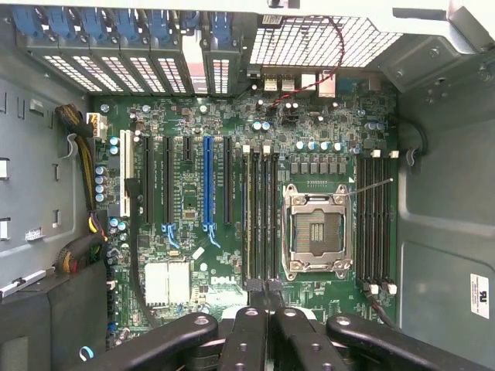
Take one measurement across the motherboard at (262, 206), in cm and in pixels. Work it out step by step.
Physical size ≈ 30.8 cm
Edges: (109, 217), (396, 198)
Size in the image = √((396 - 109)² + (217 - 198)²) = 288 px
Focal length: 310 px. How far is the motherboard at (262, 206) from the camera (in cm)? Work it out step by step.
Distance from the camera = focal length × physical size / size in the image = 310 × 30.8 / 288 = 33.2 cm
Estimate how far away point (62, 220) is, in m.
0.26
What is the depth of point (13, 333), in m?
0.18
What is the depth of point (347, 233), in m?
0.33
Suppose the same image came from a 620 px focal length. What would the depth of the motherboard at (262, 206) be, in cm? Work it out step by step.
Distance from the camera = focal length × physical size / size in the image = 620 × 30.8 / 288 = 66.3 cm
